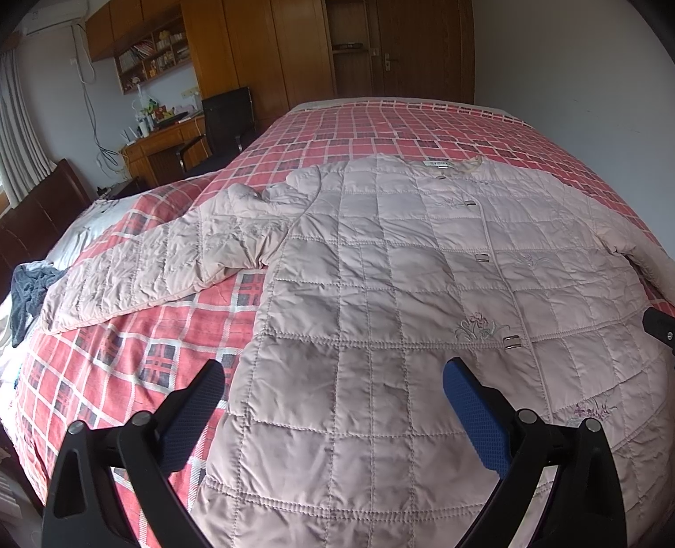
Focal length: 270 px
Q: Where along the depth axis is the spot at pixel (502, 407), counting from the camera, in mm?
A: 67 mm
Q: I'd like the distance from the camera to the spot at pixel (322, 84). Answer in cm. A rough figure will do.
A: 173 cm
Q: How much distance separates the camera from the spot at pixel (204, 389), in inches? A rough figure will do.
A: 3 in
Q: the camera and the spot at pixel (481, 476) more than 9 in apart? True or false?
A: False
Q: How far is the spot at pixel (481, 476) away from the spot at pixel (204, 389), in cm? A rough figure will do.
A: 16 cm
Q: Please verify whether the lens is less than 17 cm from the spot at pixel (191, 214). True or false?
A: False
